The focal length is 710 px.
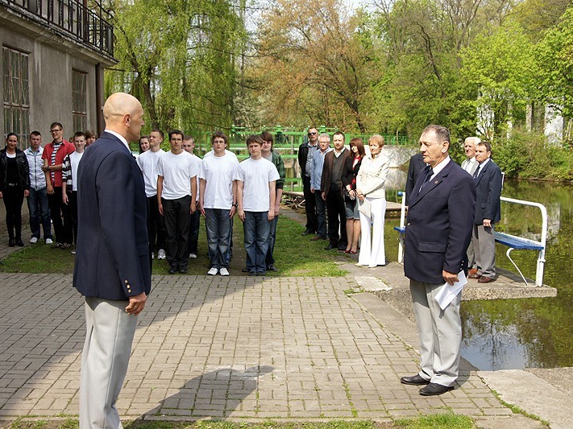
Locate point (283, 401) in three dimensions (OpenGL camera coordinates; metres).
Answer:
(-0.03, -1.48, -5.66)

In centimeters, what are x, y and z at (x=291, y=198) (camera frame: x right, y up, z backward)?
(17, 56, -2470)

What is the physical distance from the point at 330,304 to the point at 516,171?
124ft

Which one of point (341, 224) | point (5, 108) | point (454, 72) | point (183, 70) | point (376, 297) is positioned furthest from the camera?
point (454, 72)

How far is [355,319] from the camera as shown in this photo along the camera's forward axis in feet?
27.4

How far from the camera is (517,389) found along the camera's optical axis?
5970 millimetres

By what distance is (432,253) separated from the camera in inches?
232

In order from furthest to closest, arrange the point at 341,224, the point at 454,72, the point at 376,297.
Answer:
1. the point at 454,72
2. the point at 341,224
3. the point at 376,297

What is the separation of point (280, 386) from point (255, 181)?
5.30 metres

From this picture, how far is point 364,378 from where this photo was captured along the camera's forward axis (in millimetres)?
6236

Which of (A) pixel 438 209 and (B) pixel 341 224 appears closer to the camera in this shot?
(A) pixel 438 209

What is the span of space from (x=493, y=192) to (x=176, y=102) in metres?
20.1

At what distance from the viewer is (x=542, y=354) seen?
807cm

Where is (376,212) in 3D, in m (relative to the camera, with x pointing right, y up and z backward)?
(1.49, 0.04, -11.76)

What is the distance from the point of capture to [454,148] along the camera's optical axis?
4590 cm

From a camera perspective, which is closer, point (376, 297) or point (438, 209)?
point (438, 209)

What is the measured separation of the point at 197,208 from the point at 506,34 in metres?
39.1

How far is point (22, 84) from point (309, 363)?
1388cm

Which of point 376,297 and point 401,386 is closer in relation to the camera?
point 401,386

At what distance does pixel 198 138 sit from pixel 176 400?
83.8 ft

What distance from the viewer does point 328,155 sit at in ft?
45.3

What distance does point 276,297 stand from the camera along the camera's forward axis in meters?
9.59

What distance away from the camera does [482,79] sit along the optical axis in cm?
4523
